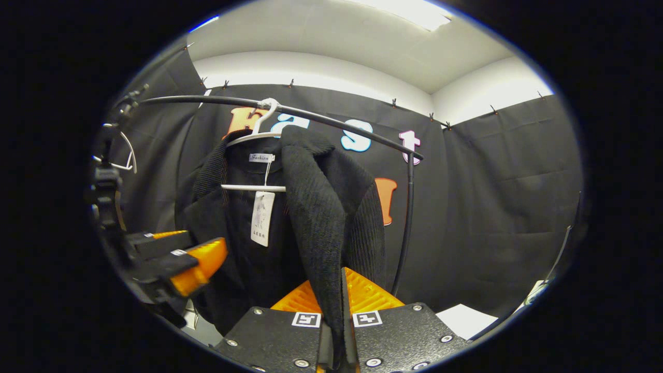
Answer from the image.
**Question:** please estimate depth for the surface at x=463, y=252
A. 376.7cm B. 176.2cm C. 805.3cm D. 82.4cm
**Answer:** D

**Question:** what depth is the surface at x=322, y=247 at
A. 12.3cm B. 18.7cm
**Answer:** A

**Question:** Which one is more distant from the lens: the surface at x=278, y=231 or the black jacket at x=316, y=217?
A. the surface at x=278, y=231 B. the black jacket at x=316, y=217
**Answer:** A

**Question:** Compared with the surface at x=310, y=117, is the surface at x=278, y=258 closer to the camera?
A. No B. Yes
**Answer:** B

**Question:** By what amount is the surface at x=355, y=73 deeper than the surface at x=391, y=298?
A. 162.3cm B. 104.4cm
**Answer:** A

